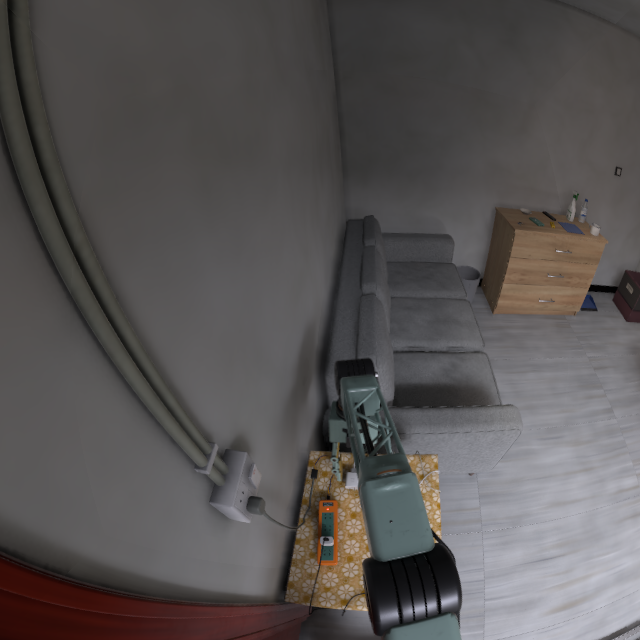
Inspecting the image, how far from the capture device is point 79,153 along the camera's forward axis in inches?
6.56

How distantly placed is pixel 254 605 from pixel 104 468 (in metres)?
0.493

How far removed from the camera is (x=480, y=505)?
4.421ft

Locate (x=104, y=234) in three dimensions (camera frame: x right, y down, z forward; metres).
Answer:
(-0.174, -0.069, 0.209)

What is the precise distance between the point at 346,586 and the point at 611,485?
6.033 feet

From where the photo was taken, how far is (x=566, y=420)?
1.604 metres

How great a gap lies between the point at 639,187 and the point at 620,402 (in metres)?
2.038

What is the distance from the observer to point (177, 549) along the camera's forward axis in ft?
0.909

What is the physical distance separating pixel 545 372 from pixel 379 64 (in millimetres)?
2531

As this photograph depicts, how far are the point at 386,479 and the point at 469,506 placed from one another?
1415 mm

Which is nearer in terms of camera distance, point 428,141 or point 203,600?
point 203,600

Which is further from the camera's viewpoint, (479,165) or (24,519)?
(479,165)

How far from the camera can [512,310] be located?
2423 millimetres

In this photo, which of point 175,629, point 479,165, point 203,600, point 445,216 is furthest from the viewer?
point 445,216

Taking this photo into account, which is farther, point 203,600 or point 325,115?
point 325,115

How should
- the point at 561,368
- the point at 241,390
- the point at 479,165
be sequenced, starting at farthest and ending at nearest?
the point at 479,165 → the point at 561,368 → the point at 241,390

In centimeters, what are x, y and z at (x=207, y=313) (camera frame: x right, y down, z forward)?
(-14.5, -0.8, 39.2)

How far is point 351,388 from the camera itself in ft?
2.015

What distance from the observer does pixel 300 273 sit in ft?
3.039

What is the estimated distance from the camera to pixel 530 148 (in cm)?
187.2

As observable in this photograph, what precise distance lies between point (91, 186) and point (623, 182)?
139.76 inches

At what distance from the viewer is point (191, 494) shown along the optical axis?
32.8cm

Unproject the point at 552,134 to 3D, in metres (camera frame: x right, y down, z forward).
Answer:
(1.844, -1.472, 1.740)
